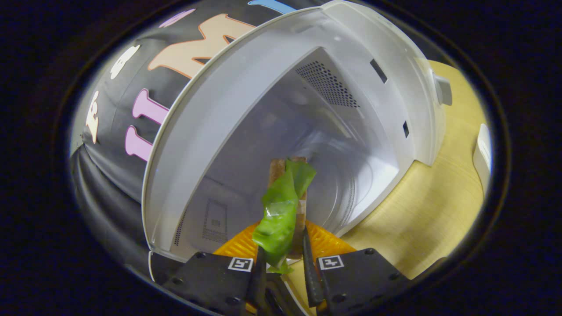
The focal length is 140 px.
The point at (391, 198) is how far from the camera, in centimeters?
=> ~15.9 cm.
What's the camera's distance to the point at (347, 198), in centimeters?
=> ~17.9 cm.
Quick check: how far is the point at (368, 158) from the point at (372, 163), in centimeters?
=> ~1.3 cm.
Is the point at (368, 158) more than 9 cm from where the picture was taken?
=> Yes.
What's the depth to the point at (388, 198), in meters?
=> ~0.162 m.
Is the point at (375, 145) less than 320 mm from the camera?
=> Yes.
